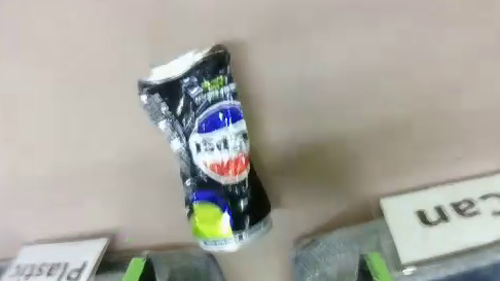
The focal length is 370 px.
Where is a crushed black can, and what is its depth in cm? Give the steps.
Position in the image: (189, 97)
Edges: (179, 56), (231, 250)
Size in the image = sqrt((231 - 179)**2 + (250 - 56)**2) = 201 px
Real size ~ 12.6 cm
Distance from the camera = focal length * real size / size in the image = 370 * 12.6 / 201 = 23.2 cm
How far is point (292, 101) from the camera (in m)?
0.256
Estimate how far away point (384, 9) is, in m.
0.229
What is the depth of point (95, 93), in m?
0.278
